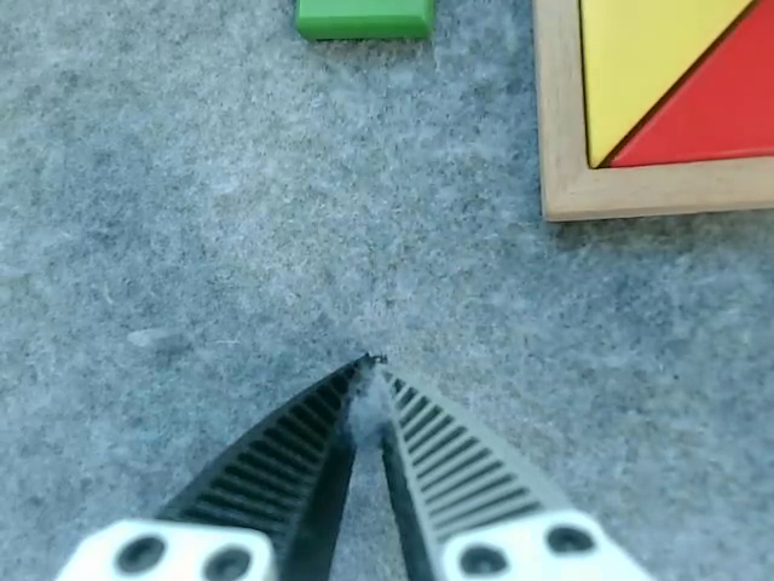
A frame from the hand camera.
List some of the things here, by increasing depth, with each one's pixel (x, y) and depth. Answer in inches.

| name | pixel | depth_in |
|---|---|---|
| red triangle block | [725, 109] | 4.7 |
| wooden puzzle tray | [652, 107] | 4.8 |
| yellow triangle block | [635, 51] | 4.9 |

